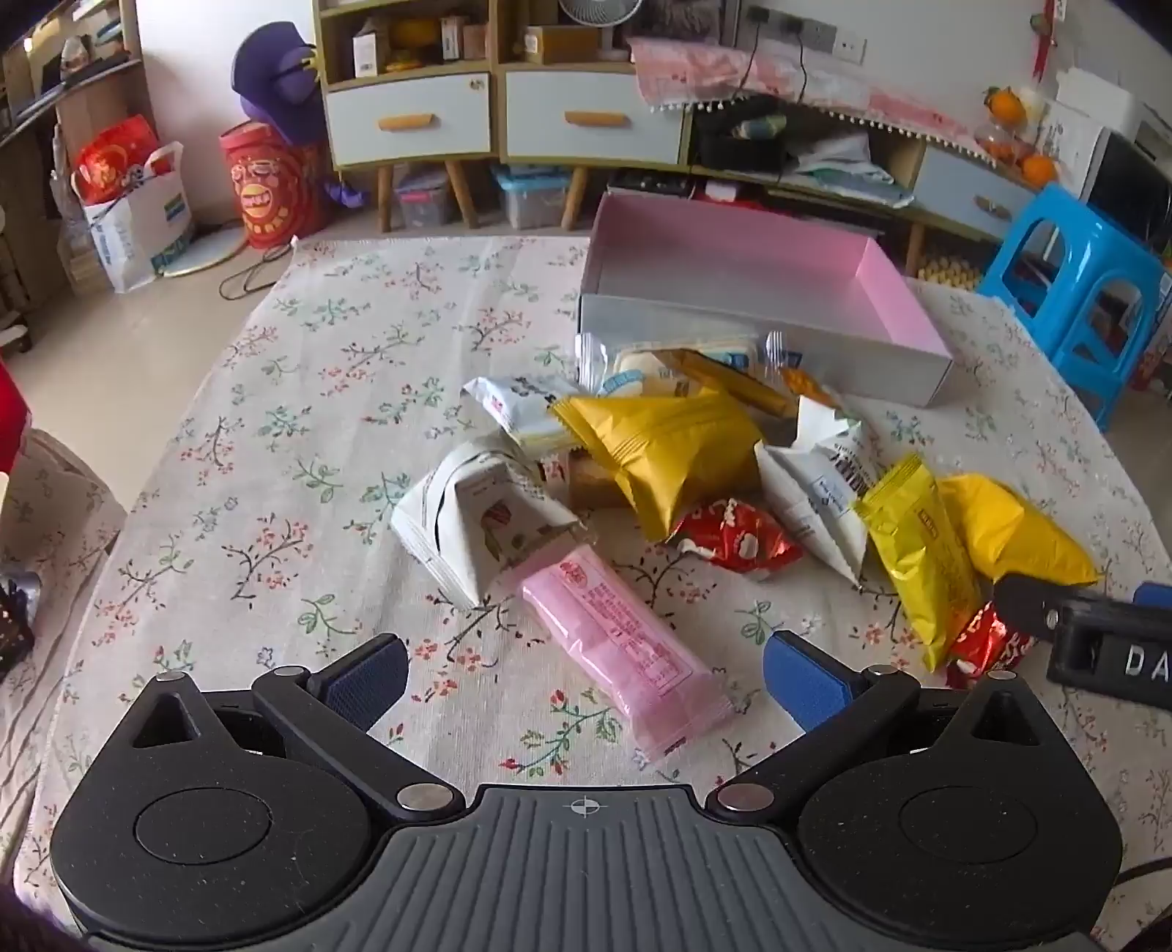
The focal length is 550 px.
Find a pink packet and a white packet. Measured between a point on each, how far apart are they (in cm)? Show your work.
Pink packet: at (669, 698), depth ≈ 18.5 cm
White packet: at (477, 520), depth ≈ 22.0 cm
Offset in the image plane ≈ 9.7 cm
Depth offset = 22.0 - 18.5 = 3.5 cm
Total distance = √(offset in the image plane² + depth offset²) = √(9.7² + 3.5²) = 10.3 cm
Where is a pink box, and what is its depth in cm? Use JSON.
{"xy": [673, 269], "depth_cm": 41.9}
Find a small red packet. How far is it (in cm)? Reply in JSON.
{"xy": [730, 533], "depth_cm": 22.2}
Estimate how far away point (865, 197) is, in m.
0.95
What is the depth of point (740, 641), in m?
0.23
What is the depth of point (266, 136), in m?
0.91
